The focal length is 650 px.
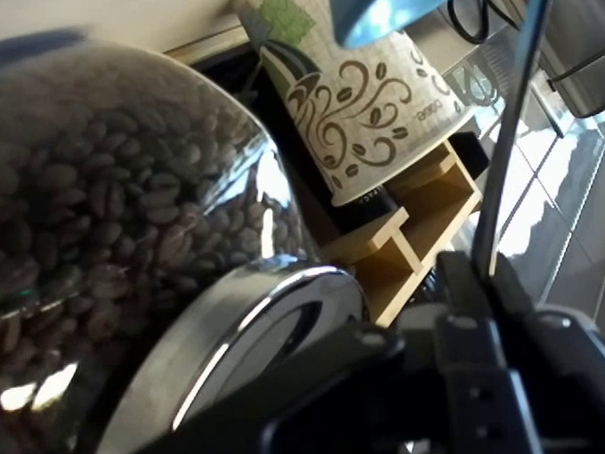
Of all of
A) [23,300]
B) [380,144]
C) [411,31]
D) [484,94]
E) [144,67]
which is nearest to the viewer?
[23,300]

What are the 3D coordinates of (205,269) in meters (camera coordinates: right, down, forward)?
(-0.027, 0.012, 0.187)

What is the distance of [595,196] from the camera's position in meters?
1.105

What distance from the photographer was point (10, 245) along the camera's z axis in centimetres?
15.7

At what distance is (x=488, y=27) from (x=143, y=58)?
833 mm

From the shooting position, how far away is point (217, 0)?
0.313 metres

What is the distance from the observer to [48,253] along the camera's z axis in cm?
16.0

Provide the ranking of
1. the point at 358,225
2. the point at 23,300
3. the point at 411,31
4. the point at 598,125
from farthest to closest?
the point at 598,125, the point at 411,31, the point at 358,225, the point at 23,300

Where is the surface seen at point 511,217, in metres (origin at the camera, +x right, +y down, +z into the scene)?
(0.279, -0.013, 0.855)

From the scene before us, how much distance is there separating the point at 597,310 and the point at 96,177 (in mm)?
900

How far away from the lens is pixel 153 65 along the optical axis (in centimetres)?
22.1

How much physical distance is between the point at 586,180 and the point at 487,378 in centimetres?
111.7

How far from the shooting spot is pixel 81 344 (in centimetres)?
16.1

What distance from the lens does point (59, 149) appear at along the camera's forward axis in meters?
0.177

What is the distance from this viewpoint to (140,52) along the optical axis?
0.231 metres

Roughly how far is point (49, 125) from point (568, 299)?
2.702 feet

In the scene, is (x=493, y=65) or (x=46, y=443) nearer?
(x=46, y=443)

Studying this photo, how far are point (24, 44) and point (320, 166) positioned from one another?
152 mm

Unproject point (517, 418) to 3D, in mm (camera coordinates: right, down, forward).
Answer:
(31, 27, 91)

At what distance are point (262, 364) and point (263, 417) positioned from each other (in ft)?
0.283

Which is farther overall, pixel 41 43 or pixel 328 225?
pixel 328 225

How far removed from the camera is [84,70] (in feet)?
0.679

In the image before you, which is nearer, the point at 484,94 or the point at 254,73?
the point at 254,73
